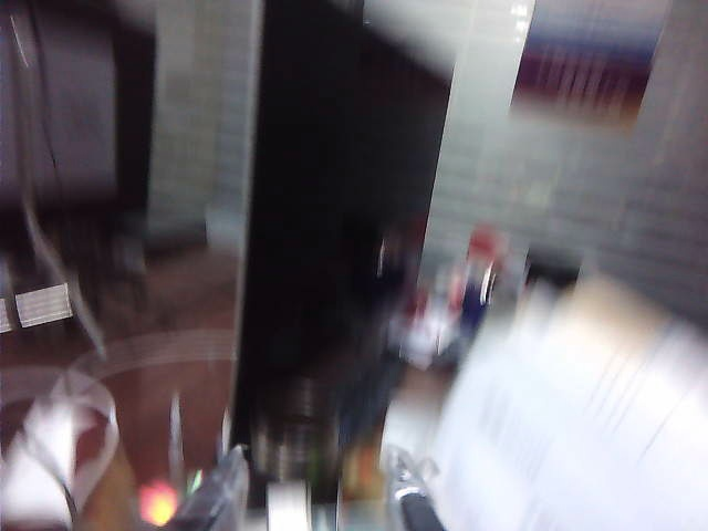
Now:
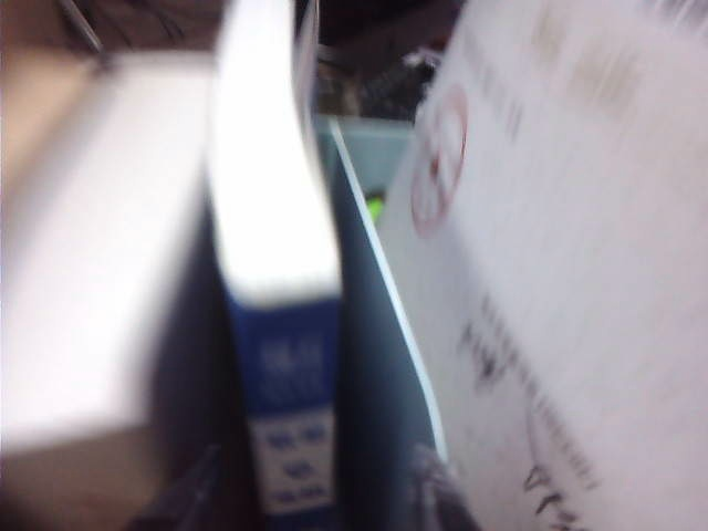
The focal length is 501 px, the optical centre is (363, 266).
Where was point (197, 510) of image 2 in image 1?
on the gripper
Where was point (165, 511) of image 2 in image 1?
on the gripper
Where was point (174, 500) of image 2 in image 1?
on the gripper
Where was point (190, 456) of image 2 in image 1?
on the gripper
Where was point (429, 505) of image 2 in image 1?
on the gripper
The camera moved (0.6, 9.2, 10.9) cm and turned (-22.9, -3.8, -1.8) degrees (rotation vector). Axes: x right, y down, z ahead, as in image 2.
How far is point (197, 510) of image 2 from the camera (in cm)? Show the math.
Same point in image 1: it moves with the camera, so can't triangulate
Depth ≈ 8.1 cm
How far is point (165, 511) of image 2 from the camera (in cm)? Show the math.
Same point in image 1: it moves with the camera, so can't triangulate
Depth ≈ 7.6 cm
